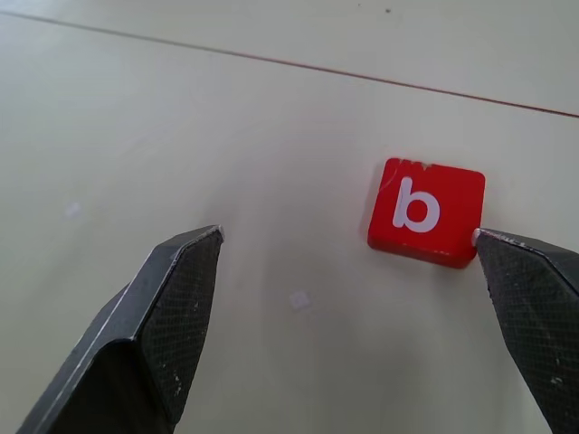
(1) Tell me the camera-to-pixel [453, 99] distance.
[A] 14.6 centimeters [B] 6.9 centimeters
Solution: A
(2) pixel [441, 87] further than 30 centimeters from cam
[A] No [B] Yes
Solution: A
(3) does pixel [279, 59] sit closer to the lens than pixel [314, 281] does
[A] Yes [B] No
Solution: B
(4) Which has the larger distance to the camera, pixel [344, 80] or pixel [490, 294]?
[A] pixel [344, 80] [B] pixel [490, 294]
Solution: A
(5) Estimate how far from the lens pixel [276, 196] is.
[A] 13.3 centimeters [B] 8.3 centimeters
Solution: A
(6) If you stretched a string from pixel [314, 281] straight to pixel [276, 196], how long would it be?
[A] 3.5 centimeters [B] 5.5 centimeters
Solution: A
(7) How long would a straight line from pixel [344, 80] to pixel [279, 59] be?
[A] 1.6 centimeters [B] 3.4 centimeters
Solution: B
